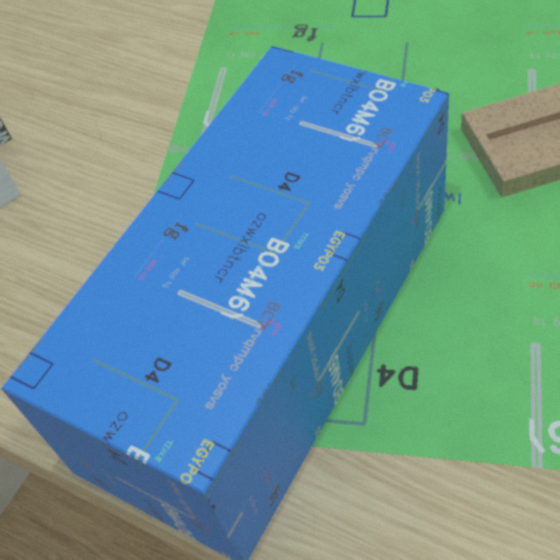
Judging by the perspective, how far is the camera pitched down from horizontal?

54 deg

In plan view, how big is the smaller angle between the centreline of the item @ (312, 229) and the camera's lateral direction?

61 deg

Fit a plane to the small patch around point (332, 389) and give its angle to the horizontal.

90 deg

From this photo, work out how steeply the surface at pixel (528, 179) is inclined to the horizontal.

89 deg

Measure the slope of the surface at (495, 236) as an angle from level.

0 deg

